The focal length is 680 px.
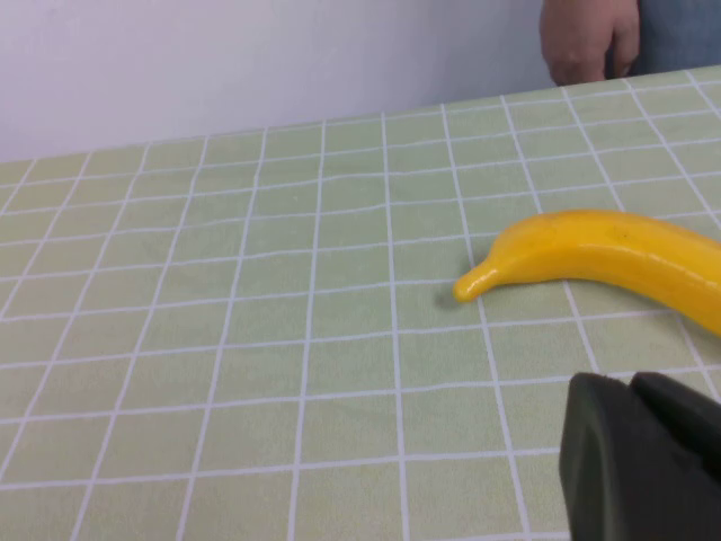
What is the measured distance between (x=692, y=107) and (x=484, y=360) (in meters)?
0.296

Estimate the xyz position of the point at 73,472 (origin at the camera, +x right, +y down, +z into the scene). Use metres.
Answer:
(-0.135, 0.090, 0.330)

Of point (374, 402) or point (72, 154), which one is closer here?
point (374, 402)

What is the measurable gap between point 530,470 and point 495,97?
0.354 meters

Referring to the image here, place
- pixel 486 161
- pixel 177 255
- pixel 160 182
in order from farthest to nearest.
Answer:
pixel 160 182
pixel 486 161
pixel 177 255

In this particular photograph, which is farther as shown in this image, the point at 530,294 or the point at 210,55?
the point at 210,55

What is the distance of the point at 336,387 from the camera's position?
35.0cm

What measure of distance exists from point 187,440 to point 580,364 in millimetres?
197

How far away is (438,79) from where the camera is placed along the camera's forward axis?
686mm

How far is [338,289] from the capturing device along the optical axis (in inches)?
16.04

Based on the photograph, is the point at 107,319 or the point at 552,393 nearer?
the point at 552,393

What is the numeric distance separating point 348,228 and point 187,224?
11.7cm

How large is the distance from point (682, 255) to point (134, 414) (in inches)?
11.32

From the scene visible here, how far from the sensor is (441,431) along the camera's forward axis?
0.321 m

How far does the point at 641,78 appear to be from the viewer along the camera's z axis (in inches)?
21.81

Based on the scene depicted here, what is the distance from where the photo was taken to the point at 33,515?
1.034ft

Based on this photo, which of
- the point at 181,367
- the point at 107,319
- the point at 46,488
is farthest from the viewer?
the point at 107,319

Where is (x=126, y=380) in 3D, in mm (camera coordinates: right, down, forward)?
(-124, 51, 372)

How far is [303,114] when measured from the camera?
69.6 centimetres

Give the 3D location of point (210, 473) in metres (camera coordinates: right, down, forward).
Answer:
(-0.068, 0.088, 0.320)

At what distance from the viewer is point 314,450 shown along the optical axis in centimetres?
32.2

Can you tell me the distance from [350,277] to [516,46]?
1.246 feet

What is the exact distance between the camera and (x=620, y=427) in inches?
3.50
